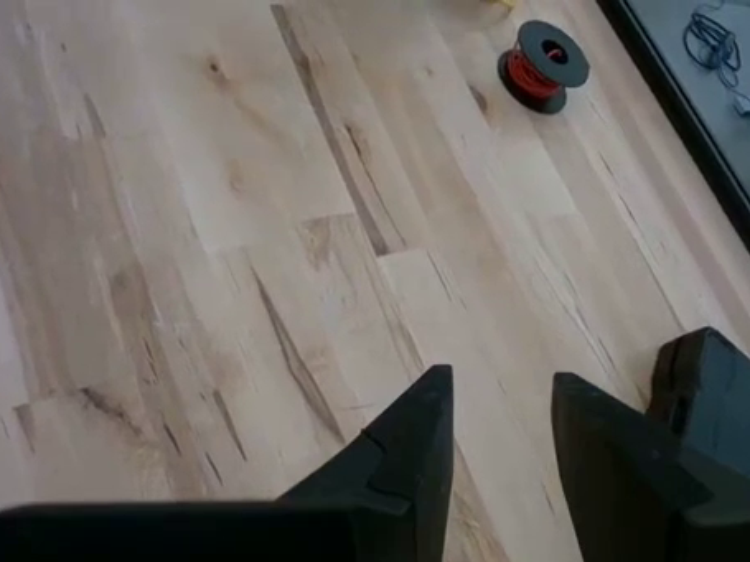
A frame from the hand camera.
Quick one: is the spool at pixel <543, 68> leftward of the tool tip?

no

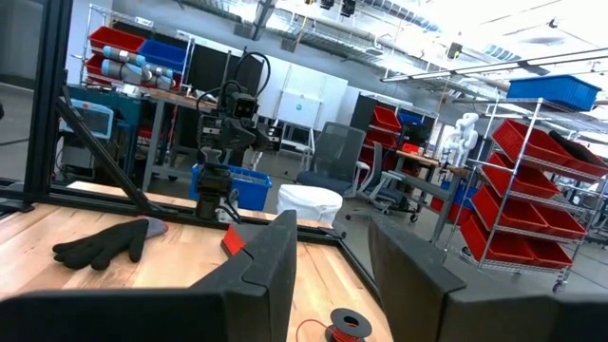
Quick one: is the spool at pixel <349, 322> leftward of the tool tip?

no

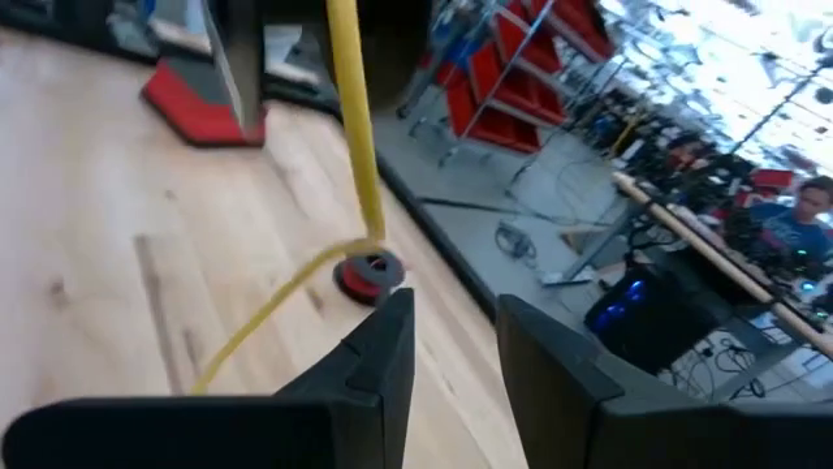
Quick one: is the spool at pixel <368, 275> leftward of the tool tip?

yes

